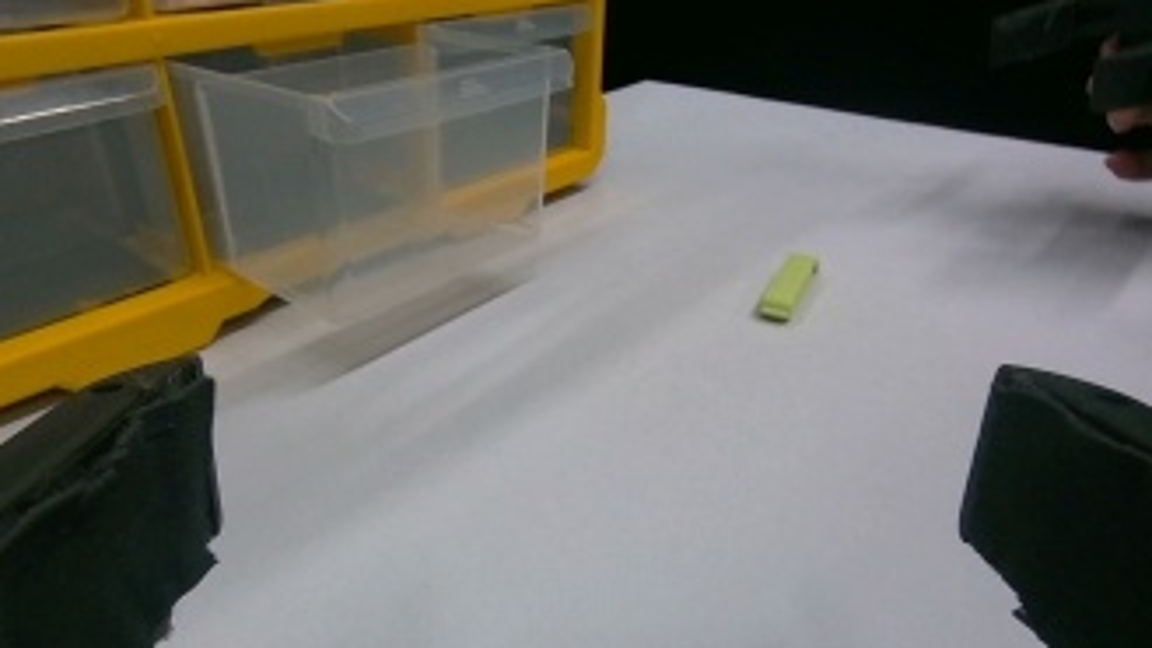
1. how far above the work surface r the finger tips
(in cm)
The tips are 9 cm up.
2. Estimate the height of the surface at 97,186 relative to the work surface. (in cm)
Its height is 7 cm.
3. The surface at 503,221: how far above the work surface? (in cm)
Its height is 4 cm.
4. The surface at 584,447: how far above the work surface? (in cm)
Its height is 0 cm.
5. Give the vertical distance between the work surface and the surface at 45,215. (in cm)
Its height is 7 cm.
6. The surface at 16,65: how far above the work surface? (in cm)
Its height is 11 cm.
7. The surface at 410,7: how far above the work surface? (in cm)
Its height is 11 cm.
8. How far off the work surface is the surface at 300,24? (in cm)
Its height is 11 cm.
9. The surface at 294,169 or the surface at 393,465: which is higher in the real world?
The surface at 294,169 is higher.
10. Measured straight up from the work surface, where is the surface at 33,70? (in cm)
It's 11 cm up.
